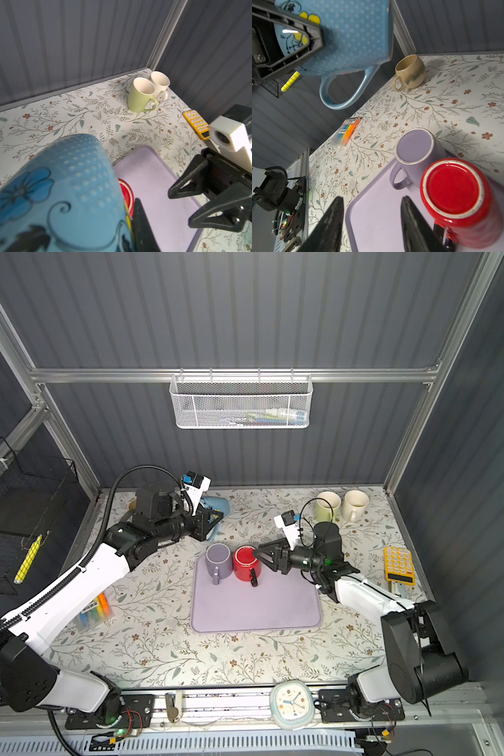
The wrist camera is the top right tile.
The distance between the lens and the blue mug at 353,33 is 12 cm.
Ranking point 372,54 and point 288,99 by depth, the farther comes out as point 288,99.
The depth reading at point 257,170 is 39 cm.
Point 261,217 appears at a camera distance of 56 cm.
